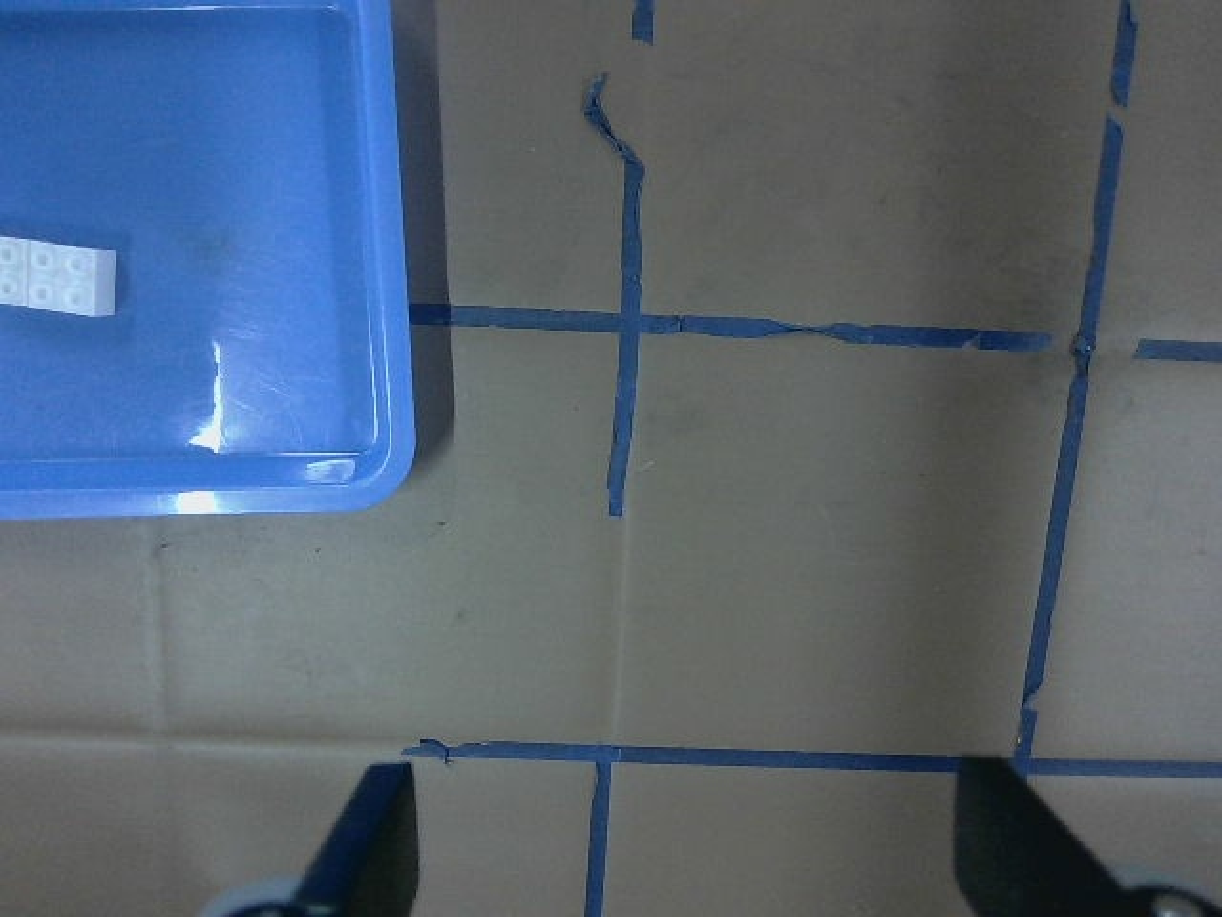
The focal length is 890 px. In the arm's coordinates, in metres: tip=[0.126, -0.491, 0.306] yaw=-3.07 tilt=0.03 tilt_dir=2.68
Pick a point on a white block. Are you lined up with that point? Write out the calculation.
White block: pixel (52, 277)
Going straight down, the gripper lands at: (622, 492)
Offset right in the picture: about -0.272 m
Offset up in the picture: about 0.117 m
Picture right, in the arm's axes = (cos(yaw), sin(yaw)) = (cos(-3.07), sin(-3.07)) = (-0.997, -0.072)
Picture up, in the arm's axes = (-sin(yaw), cos(yaw)) = (0.072, -0.997)
Move = offset right * picture right + offset up * picture up = -0.272 * (-0.997, -0.072) + 0.117 * (0.072, -0.997) = (0.280, -0.097) m
New position = tip + move = (0.126, -0.491) + (0.280, -0.097) = (0.406, -0.588) m
Distance to move = sqrt(0.280^2 + (-0.097)^2) = 0.296 m
Lined up (within 0.02 m)? 0.296 >= 0.02, so no
